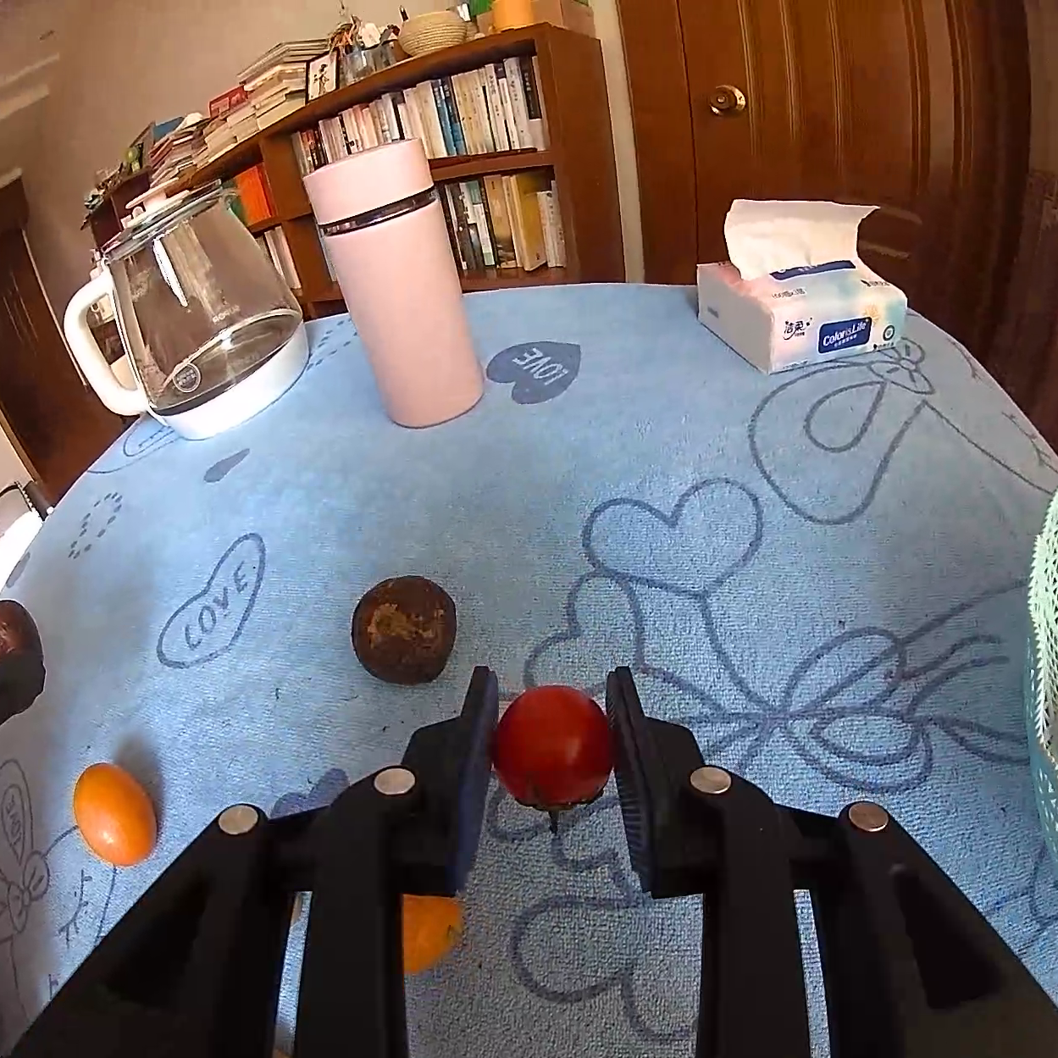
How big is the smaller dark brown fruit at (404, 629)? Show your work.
Physical span ≈ 3.9 cm
Edge pixels: (404, 576), (404, 684)
Span in pixels = 684 - 576 = 108 px
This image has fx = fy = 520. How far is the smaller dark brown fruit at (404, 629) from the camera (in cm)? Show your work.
Depth = focal length · physical span / span in pixels = 520 · 3.9 / 108 = 18.8 cm
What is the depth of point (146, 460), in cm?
32.6
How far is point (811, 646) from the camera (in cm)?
16.6
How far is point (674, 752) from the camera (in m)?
0.09
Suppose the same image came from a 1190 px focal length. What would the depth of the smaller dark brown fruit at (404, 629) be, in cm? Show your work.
Depth = focal length · physical span / span in pixels = 1190 · 3.9 / 108 = 43.0 cm
